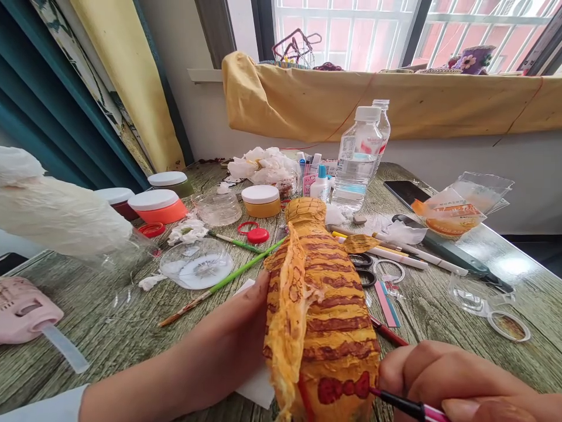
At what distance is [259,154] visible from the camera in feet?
1.227

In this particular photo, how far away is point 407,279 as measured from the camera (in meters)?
0.209

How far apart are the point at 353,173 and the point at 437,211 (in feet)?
0.493

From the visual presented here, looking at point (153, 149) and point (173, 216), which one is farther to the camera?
point (153, 149)

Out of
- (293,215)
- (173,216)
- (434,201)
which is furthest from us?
(173,216)

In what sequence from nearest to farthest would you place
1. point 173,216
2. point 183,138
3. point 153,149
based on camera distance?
1. point 173,216
2. point 153,149
3. point 183,138

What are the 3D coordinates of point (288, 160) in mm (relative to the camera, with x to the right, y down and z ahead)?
(16, -133, 375)

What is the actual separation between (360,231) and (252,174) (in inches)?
10.18

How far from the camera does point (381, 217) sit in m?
0.321

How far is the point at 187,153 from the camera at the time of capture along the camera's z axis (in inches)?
24.65

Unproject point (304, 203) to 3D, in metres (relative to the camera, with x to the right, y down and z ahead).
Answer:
(0.023, -0.010, 0.180)

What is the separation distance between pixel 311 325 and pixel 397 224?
9.21 inches

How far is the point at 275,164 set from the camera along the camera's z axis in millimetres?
362

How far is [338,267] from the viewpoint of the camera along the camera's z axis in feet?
0.378

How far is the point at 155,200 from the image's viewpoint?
341 mm

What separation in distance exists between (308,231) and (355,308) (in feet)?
0.241

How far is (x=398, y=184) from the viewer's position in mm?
427

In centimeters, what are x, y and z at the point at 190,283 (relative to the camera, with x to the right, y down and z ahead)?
(-10.1, 10.9, 23.2)

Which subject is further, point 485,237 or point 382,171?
point 382,171

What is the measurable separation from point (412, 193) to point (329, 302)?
0.406 metres

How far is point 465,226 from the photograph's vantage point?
9.58 inches

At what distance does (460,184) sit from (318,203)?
0.849ft
